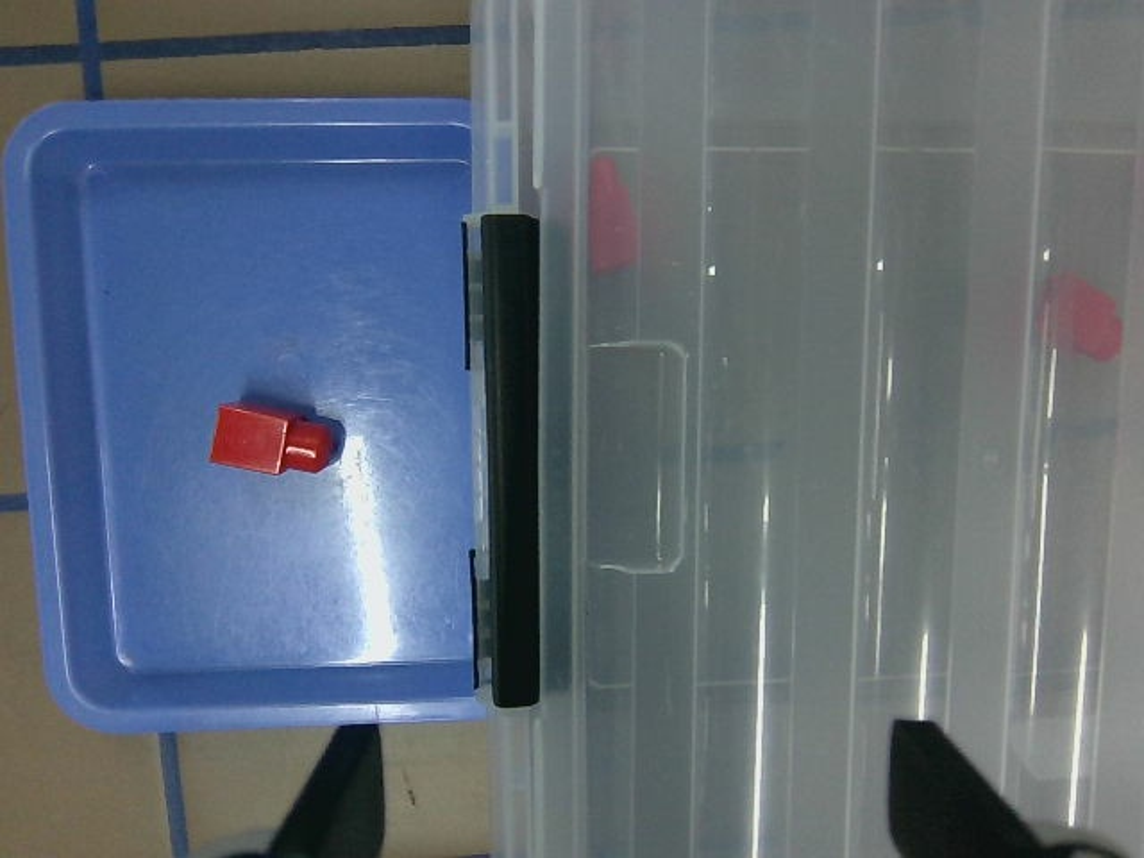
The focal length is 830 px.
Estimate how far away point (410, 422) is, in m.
0.464
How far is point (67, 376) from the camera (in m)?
0.440
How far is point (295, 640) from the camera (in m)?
0.474
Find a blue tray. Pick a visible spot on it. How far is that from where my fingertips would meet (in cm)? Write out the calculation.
Where the fingertips would meet: pixel (640, 729), depth: about 16.0 cm
Blue tray: pixel (211, 251), depth: about 45.0 cm
Ahead = object depth - fingertip depth = 45.0 - 16.0 = 29.0 cm
Right of the fingertips: about -21.2 cm
Down from the fingertips: about -15.5 cm
Distance = sqrt(ahead^2 + right^2 + down^2) = sqrt(29.0^2 + (-21.2)^2 + (-15.5)^2) = 39.1 cm
